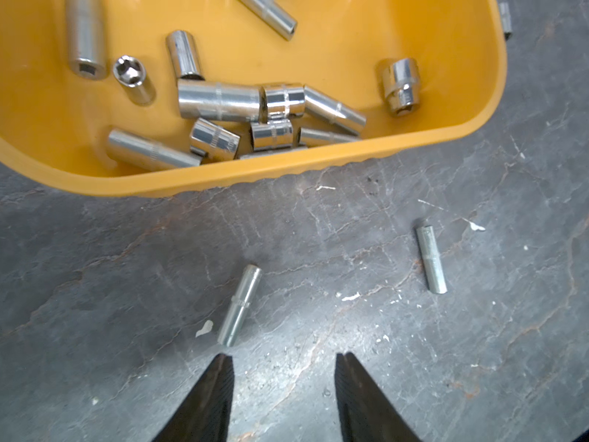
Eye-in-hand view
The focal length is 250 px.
How far does the loose socket @ (x=239, y=305) sit from the surface at (x=242, y=296)? Reply in plain English.
=> From the surface at (x=242, y=296) to the loose socket @ (x=239, y=305) it is 0.5 cm.
What's the z-distance of the loose socket @ (x=239, y=305) from the camera? Reply in plain English.
=> The loose socket @ (x=239, y=305) is at a depth of 15.3 cm.
What's farther from the viewpoint: the table @ (x=85, y=287) or the surface at (x=195, y=410)? Reply in plain English.
=> In this photo, of the table @ (x=85, y=287) and the surface at (x=195, y=410), the more distant one is the table @ (x=85, y=287).
